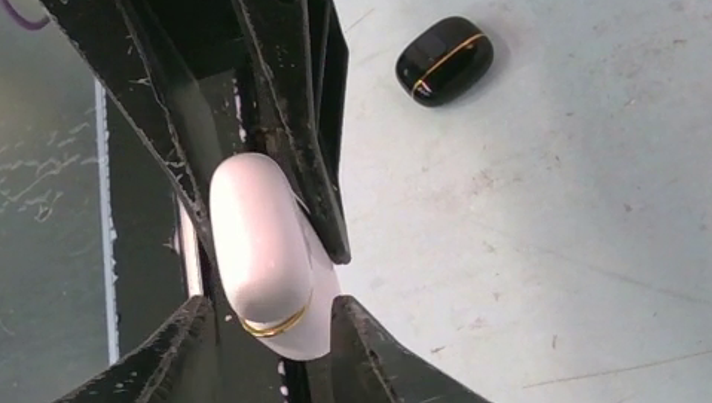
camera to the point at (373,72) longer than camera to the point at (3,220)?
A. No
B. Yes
A
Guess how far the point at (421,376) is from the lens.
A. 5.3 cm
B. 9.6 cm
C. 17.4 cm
B
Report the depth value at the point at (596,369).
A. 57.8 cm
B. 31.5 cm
B
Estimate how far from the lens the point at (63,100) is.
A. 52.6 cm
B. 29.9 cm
A
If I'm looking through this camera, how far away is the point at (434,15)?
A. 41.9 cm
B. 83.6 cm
A
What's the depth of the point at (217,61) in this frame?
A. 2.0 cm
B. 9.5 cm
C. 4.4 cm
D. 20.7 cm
D
